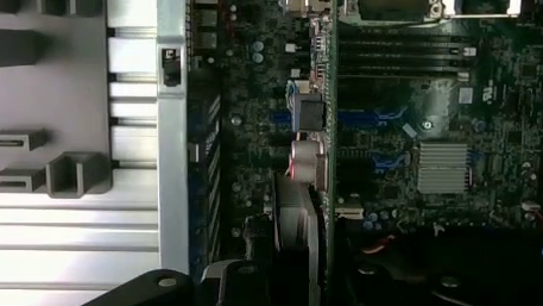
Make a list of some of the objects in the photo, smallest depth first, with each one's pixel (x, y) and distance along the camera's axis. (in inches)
- blue plastic part: [383, 163], 15.6 in
- blue plastic part: [347, 118], 15.8 in
- silver heat sink: [442, 166], 16.0 in

